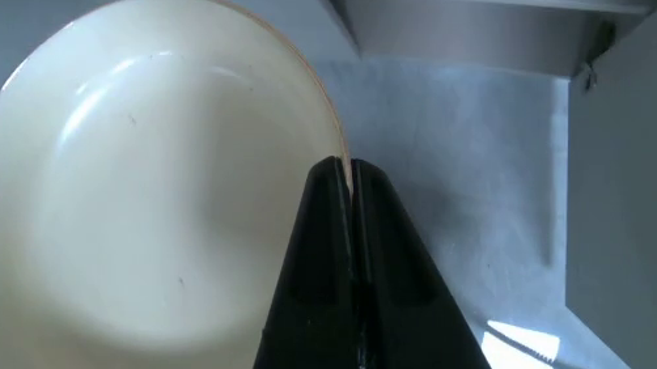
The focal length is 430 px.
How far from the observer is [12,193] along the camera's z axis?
0.583ft

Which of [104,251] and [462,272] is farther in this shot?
[462,272]

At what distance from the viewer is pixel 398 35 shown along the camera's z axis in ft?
2.45

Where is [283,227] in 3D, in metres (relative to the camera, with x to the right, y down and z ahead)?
(-0.018, 0.017, 0.172)

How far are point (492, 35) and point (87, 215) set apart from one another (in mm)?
685

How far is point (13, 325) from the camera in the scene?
16.7 cm

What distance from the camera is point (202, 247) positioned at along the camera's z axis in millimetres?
183

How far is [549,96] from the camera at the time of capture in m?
0.79

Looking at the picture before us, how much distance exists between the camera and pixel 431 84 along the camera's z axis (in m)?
0.85

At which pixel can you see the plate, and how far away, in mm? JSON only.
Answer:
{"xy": [140, 199], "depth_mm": 189}

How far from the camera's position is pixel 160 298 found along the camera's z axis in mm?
179

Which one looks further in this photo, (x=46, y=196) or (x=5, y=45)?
(x=5, y=45)

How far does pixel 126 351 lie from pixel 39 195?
0.08 metres

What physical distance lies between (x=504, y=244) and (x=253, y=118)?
0.77 m

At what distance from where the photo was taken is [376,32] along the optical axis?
0.76 m

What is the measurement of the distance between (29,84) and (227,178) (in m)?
0.09

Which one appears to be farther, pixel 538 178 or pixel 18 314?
pixel 538 178

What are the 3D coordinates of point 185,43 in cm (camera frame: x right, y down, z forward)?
(-6.0, -5.9, 17.8)
